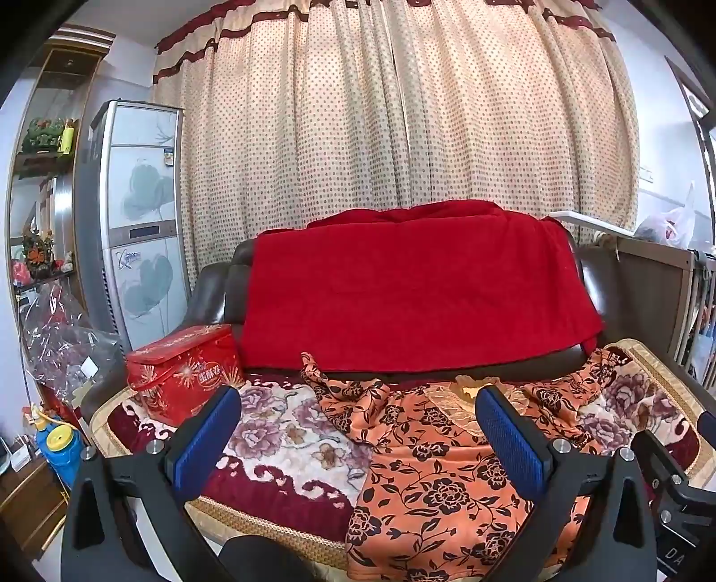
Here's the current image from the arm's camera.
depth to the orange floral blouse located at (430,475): 384 mm
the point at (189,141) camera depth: 1105 mm
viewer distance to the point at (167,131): 981 mm
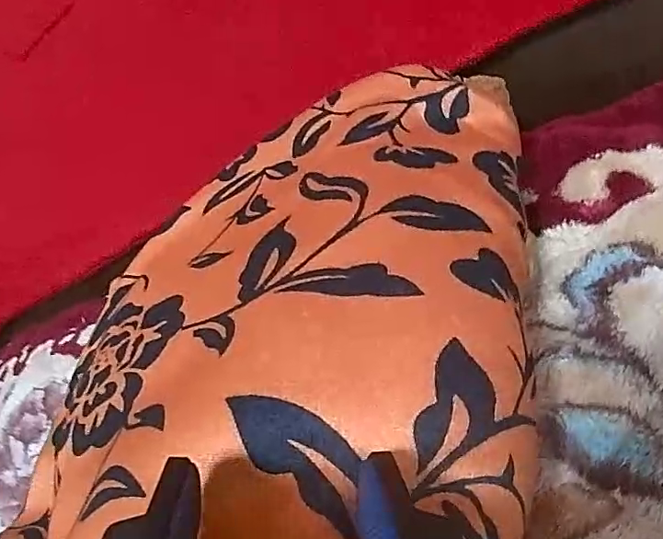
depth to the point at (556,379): 174 mm
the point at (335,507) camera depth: 108 mm
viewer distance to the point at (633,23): 245 mm
